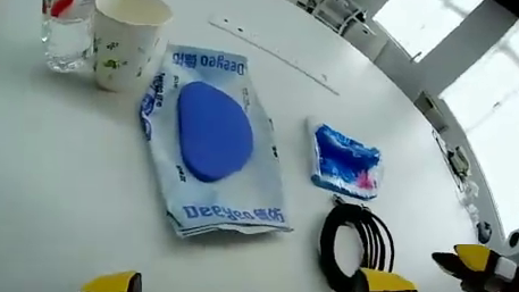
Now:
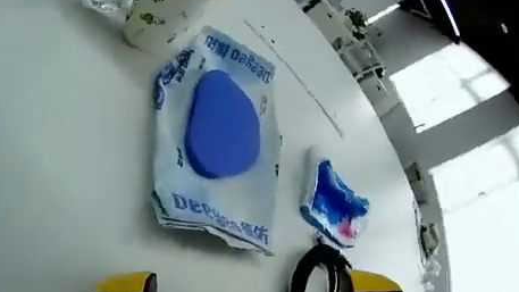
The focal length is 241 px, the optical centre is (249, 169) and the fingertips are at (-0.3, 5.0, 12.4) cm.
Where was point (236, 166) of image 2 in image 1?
[236, 162]
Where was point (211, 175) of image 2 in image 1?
[214, 178]
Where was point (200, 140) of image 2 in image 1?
[195, 151]
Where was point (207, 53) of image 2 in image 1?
[178, 70]
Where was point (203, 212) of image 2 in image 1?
[214, 213]
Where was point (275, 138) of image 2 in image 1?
[265, 122]
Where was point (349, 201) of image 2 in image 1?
[357, 156]
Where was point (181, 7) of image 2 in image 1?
[135, 45]
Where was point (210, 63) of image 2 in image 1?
[183, 78]
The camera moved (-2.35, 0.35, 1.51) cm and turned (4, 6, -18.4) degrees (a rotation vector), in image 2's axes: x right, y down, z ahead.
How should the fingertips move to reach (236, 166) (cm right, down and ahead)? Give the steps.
Same point in image 1: (236, 162)
Lens distortion: small
With the camera's turn undone = (236, 162) rotated by (-4, -6, 18.4) degrees = (211, 171)
Shift in x = 211 − 236 = -25 px
Pixels from centre = 211 − 249 = -38 px
Depth = (focal length × move right − pixels from centre × move ahead) ÷ shift = (241 × (-2.35) − (-38) × 1.51) ÷ (-25) = (-566.35 − (-57.38)) ÷ (-25) = -508.97 ÷ (-25) = 20.4 cm
Right of the camera = (x − centre x) × depth ÷ focal length = (236 − 249) × 20.4 ÷ 241 = -1.1 cm
Down from the camera = (y − centre y) × depth ÷ focal length = (166 − 169) × 20.4 ÷ 241 = -0.3 cm
From the fingertips = (right, down, depth) − fingertips = (-1.1, -0.3, 20.4) − (-0.3, 5.0, 12.4) = (-0.8, -5.3, 8.0) cm
Between the fingers? no
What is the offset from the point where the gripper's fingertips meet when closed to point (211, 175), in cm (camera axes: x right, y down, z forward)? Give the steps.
Same point in image 1: (214, 178)
Lens distortion: small
With the camera's turn undone = (214, 178) rotated by (-4, -6, 18.4) degrees = (184, 179)
Shift in x = 184 − 211 = -27 px
Pixels from centre = 184 − 249 = -65 px
Depth = (focal length × move right − pixels from centre × move ahead) ÷ shift = (241 × (-2.35) − (-65) × 1.51) ÷ (-27) = (-566.35 − (-98.15)) ÷ (-27) = -468.2 ÷ (-27) = 17.3 cm
Right of the camera = (x − centre x) × depth ÷ focal length = (211 − 249) × 17.3 ÷ 241 = -2.7 cm
Down from the camera = (y − centre y) × depth ÷ focal length = (175 − 169) × 17.3 ÷ 241 = 0.4 cm
From the fingertips = (right, down, depth) − fingertips = (-2.7, 0.4, 17.3) − (-0.3, 5.0, 12.4) = (-2.4, -4.6, 4.9) cm
Between the fingers? no
